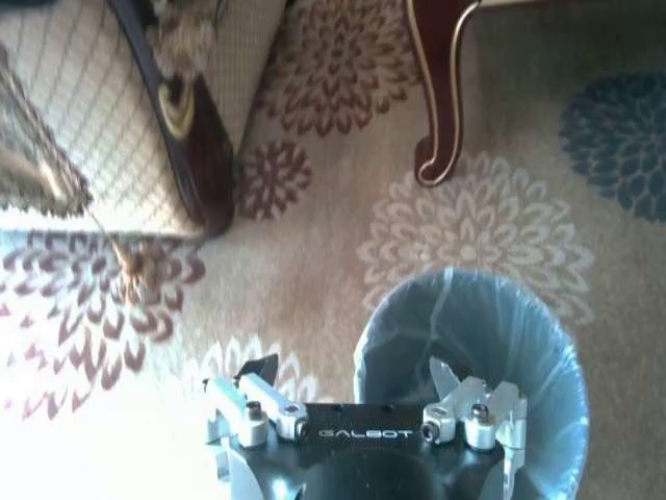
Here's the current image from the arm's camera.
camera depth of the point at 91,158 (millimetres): 651
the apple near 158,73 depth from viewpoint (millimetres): not in this picture
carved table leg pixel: 438,94
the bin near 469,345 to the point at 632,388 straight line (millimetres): 282
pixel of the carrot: not in frame
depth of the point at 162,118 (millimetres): 597
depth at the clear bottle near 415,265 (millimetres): not in the image
